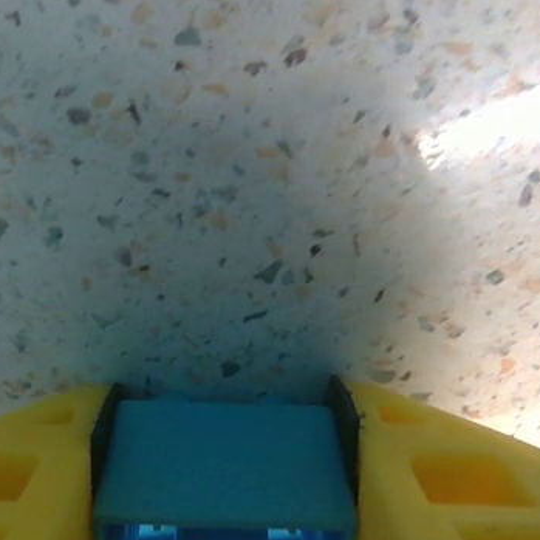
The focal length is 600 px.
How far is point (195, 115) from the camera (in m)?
0.074
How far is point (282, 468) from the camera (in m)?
0.077
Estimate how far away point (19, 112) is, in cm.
7.4
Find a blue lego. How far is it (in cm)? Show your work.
Position in the image: (211, 483)
Edge pixels: (101, 483), (347, 483)
Size in the image = 347 - 101 = 246 px
Real size ≈ 3.1 cm
Distance = focal length · real size / size in the image = 600 · 3.1 / 246 = 7.6 cm
